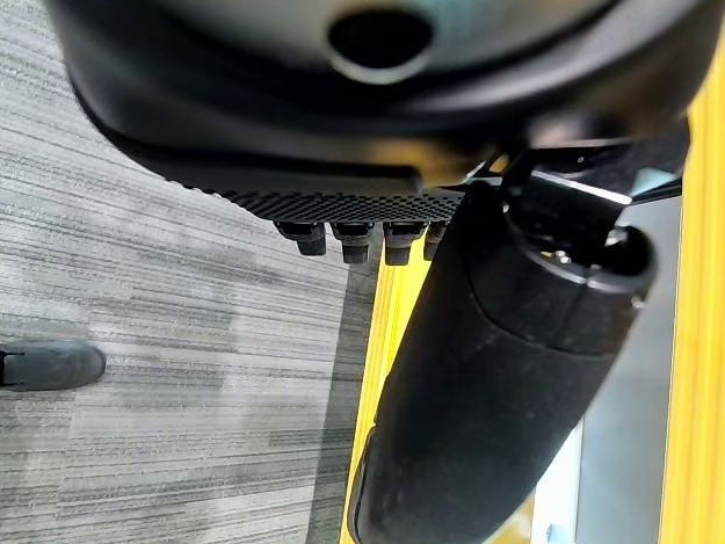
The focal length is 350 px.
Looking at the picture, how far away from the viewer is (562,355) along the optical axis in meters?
0.064

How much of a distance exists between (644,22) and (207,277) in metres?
0.614

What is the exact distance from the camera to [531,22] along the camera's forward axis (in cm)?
4.1

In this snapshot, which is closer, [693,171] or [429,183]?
[429,183]

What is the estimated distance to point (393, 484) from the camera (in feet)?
0.295

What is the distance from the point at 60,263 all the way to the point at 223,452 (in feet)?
1.200

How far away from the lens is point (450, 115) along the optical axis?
1.98 inches

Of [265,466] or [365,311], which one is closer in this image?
[265,466]

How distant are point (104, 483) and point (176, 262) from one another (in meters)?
0.327

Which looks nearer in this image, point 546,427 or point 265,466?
point 546,427

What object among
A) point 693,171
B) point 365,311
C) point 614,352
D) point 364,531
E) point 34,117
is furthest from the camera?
point 365,311

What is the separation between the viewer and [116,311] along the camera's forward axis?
521mm

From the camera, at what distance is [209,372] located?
1.876 feet

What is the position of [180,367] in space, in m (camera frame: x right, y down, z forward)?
(-0.281, 0.148, 0.554)

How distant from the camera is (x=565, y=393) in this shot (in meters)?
0.068

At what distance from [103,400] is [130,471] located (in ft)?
0.369

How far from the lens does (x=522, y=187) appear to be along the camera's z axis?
0.060 m

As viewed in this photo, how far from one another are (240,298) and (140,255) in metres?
0.155

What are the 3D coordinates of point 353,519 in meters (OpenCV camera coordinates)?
(-0.003, 0.078, 0.109)

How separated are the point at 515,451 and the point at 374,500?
4.4 cm

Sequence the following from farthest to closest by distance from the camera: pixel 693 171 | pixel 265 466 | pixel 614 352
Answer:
pixel 265 466
pixel 693 171
pixel 614 352

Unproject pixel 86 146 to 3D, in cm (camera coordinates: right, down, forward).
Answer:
(-39.0, -17.7, 52.4)

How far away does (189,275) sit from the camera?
570mm
